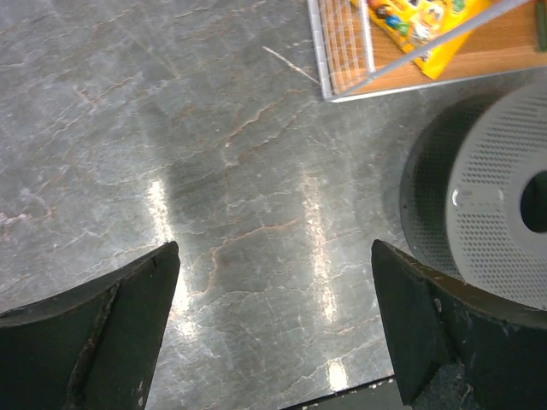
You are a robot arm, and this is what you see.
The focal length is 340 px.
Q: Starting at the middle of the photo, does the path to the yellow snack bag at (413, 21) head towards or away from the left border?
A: Away from
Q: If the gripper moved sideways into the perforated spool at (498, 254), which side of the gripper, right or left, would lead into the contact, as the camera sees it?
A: Right
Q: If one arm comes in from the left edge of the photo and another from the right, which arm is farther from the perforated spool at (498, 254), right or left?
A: Left
